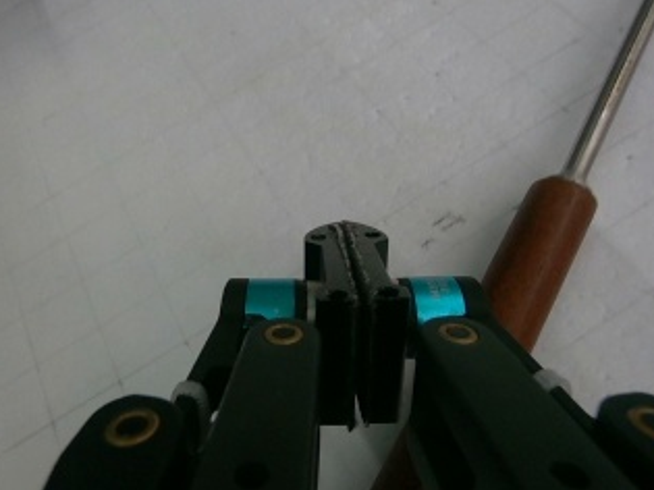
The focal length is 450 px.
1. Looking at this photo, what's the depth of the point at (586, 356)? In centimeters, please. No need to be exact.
From where the picture was taken, the point at (586, 356) is about 12cm away.
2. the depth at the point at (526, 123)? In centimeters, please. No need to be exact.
The range from the camera to the point at (526, 123) is 15cm.
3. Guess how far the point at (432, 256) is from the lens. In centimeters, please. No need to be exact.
From the viewpoint of this photo, the point at (432, 256) is 14cm away.
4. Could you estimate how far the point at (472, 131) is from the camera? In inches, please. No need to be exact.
From where the picture was taken, the point at (472, 131) is about 6in away.
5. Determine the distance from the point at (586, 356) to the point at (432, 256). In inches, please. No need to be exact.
Taking depth into account, the point at (586, 356) and the point at (432, 256) are 2in apart.
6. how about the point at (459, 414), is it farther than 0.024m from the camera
yes
